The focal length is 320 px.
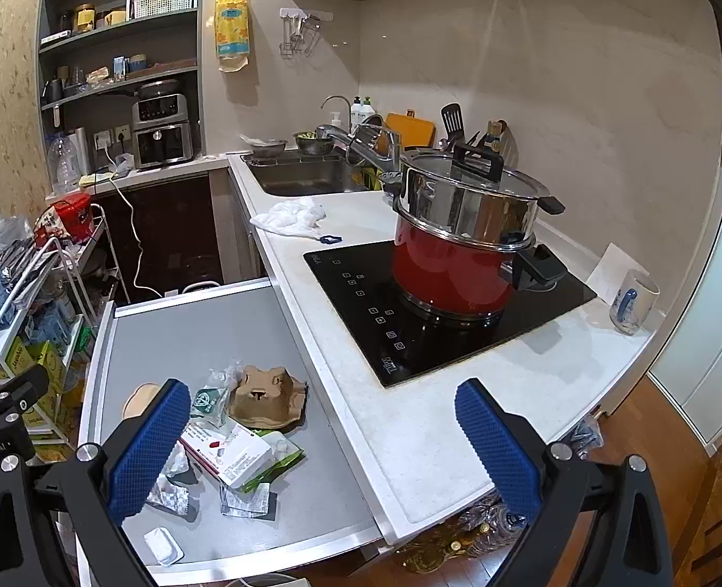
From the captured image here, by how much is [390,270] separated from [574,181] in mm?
493

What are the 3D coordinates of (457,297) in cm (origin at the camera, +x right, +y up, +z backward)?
(12.6, -0.5, -40.9)

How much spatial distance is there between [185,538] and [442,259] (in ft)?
1.513

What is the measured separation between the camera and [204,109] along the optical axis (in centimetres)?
109.4

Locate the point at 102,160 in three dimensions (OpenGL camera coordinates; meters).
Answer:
(-1.243, 0.671, -1.109)

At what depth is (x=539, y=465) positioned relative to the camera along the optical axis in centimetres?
6.6

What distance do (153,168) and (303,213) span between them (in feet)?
3.135

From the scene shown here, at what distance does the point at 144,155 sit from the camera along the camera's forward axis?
3.410 feet

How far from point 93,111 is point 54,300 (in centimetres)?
100.4

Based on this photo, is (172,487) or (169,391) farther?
(172,487)

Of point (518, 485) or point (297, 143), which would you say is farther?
point (297, 143)

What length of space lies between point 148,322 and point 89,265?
812 millimetres

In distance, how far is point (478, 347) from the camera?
39.1 centimetres

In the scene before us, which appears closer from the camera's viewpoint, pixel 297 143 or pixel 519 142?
pixel 519 142

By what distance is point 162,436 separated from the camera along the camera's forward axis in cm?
7.8

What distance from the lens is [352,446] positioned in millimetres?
274

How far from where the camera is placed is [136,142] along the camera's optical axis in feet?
3.254

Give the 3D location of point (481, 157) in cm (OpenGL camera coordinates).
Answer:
(17.3, 18.7, -40.3)

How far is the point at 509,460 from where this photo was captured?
7.4 cm

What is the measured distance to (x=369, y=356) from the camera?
14.37 inches

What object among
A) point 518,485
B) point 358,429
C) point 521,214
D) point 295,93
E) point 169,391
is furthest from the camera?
point 295,93

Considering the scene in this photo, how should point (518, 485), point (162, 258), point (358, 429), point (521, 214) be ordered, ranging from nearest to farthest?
point (518, 485)
point (358, 429)
point (521, 214)
point (162, 258)

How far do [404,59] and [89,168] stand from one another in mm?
1470
